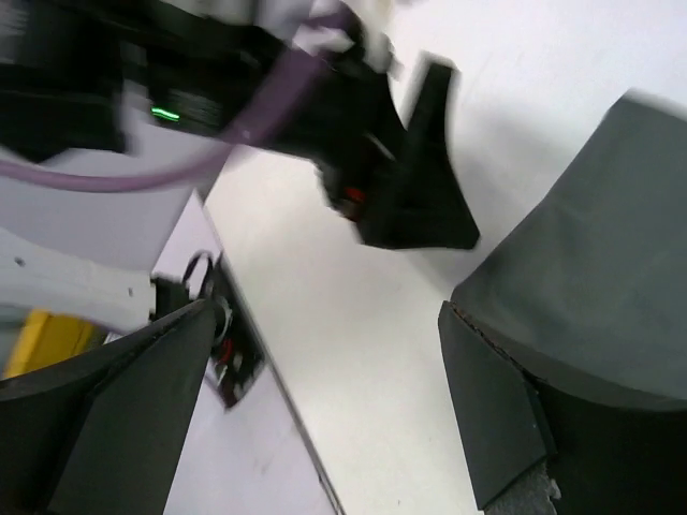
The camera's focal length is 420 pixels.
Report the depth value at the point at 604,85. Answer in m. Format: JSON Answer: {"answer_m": 0.326}
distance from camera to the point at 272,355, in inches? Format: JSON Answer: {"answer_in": 21.9}
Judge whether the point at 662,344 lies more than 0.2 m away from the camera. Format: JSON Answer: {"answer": true}
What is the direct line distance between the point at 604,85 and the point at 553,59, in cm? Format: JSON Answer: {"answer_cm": 5.5}
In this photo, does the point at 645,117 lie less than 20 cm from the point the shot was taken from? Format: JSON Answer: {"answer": false}
